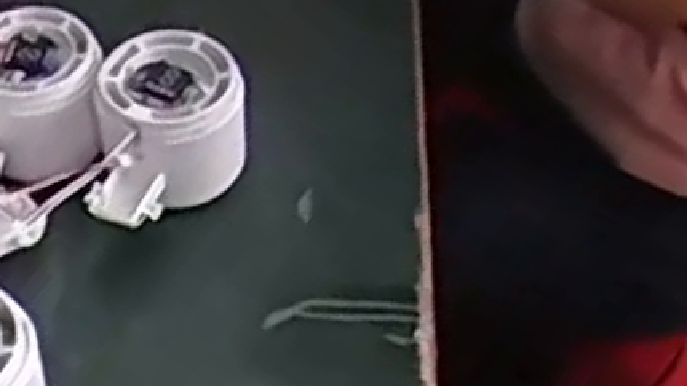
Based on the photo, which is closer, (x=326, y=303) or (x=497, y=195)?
(x=326, y=303)

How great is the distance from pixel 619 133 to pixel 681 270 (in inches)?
4.55

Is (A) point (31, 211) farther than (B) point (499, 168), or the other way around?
(B) point (499, 168)

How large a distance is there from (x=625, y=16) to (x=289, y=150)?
0.26 metres

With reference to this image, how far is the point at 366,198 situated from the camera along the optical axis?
53.5 centimetres

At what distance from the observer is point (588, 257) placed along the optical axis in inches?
32.88

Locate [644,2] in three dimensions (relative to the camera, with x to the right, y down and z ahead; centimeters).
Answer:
(16.5, -10.5, 70.3)

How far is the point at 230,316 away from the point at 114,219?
5.9cm

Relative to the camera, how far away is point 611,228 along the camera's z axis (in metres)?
0.81

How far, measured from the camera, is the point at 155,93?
496mm

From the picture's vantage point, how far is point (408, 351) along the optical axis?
47.2 centimetres

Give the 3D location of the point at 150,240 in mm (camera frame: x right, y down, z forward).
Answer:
(-75, 18, 492)

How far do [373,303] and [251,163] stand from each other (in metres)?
0.09

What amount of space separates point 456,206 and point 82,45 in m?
0.38

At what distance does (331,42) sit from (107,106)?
0.473 feet

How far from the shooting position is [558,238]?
83.0 cm

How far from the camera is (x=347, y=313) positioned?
0.48 m

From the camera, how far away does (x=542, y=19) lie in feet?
2.46

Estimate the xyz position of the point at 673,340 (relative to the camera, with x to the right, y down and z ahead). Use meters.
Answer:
(0.222, 0.099, 0.865)

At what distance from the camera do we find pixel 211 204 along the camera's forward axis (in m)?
0.52
